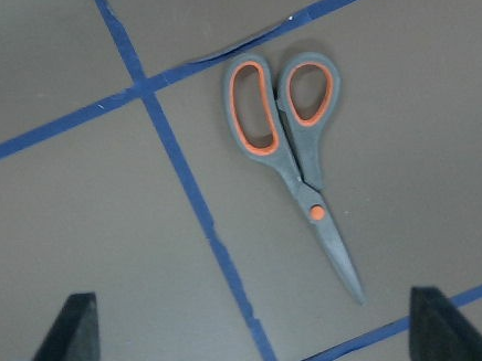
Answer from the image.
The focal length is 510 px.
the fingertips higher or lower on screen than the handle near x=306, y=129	lower
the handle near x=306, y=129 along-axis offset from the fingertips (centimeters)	18
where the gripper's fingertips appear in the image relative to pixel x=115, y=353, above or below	above
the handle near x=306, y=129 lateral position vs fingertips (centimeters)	right: 5
